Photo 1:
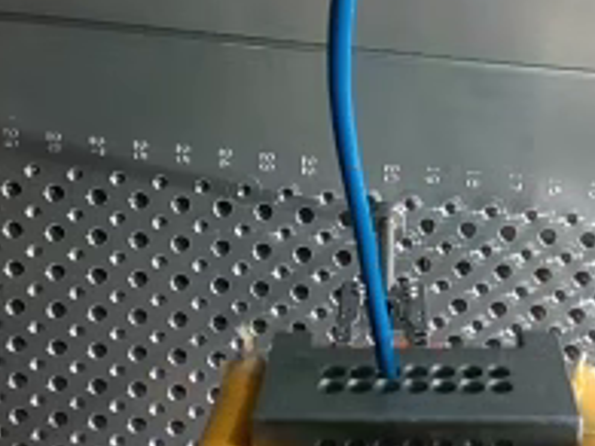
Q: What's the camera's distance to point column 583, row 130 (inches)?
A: 17 inches
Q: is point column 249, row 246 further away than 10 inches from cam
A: Yes
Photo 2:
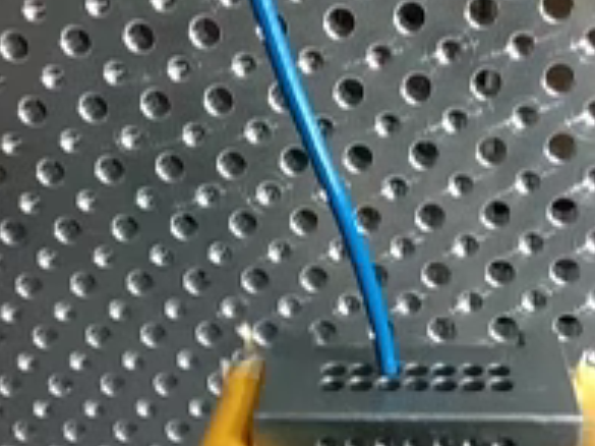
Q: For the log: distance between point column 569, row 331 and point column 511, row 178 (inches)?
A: 2 inches
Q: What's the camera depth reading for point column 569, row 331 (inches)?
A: 11 inches
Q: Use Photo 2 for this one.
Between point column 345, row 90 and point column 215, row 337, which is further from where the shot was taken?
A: Point column 215, row 337
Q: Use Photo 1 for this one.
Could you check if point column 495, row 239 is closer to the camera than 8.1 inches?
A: No
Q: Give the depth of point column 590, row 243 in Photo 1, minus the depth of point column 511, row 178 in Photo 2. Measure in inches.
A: 7 inches
